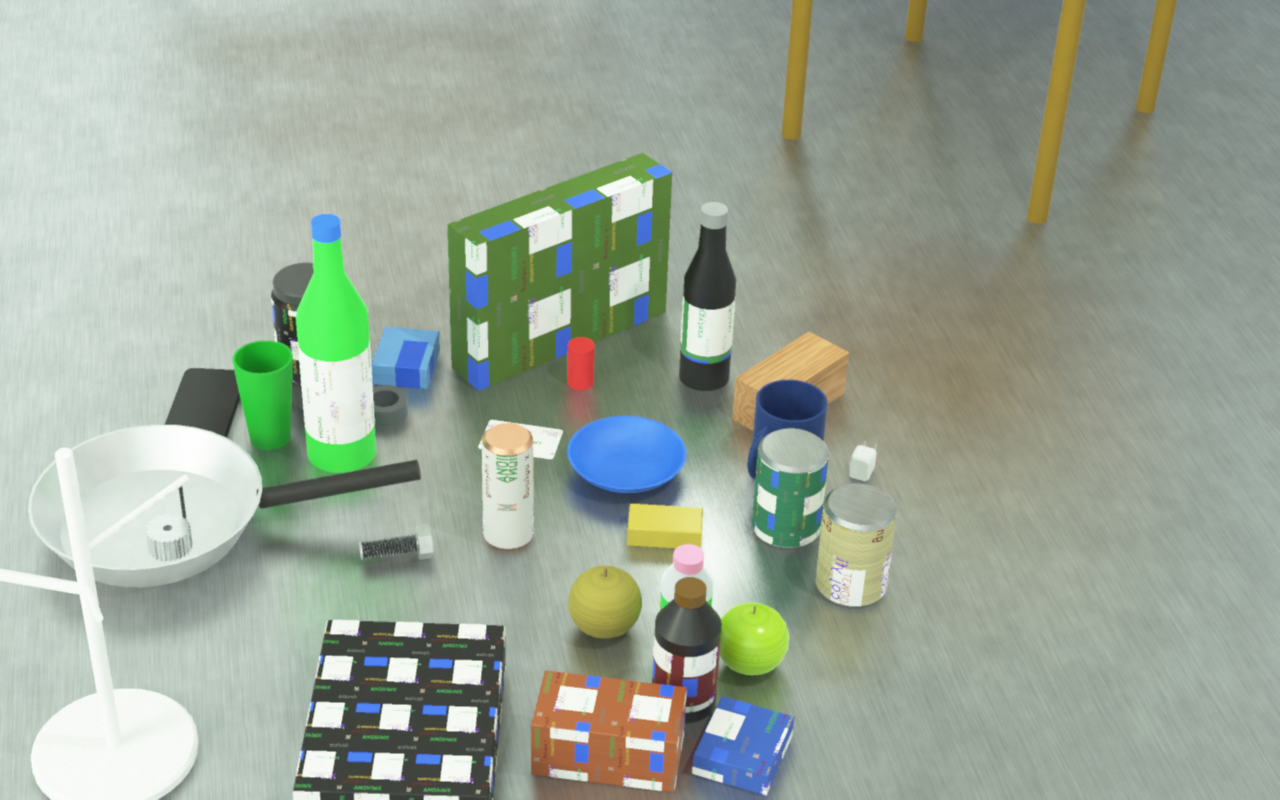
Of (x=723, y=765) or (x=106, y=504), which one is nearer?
(x=723, y=765)

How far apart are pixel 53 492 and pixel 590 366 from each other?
0.617 m

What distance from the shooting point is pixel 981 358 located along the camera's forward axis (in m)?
2.463

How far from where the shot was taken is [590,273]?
7.869ft

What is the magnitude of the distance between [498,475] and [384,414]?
0.884 ft

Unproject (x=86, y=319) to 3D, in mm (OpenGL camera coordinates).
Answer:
(-671, 98, -2470)

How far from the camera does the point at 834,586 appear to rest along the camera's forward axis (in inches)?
82.13

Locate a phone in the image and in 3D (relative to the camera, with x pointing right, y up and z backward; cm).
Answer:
(206, 400), at (-49.6, -0.1, -233.3)

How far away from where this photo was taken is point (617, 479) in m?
2.248

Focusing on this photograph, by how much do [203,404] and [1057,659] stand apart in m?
0.993

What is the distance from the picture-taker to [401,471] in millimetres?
2143

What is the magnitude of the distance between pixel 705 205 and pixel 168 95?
1.012 metres

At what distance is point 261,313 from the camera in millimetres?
2492

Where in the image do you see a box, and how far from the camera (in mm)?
[405, 357], 2377 mm

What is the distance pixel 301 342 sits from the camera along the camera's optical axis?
2.164 m

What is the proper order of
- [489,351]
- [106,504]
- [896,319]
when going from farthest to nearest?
[896,319], [489,351], [106,504]

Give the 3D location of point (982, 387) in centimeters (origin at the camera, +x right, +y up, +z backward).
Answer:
(40.6, 1.5, -241.5)

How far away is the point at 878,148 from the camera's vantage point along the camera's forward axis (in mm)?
2867

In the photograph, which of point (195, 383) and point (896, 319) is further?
point (896, 319)
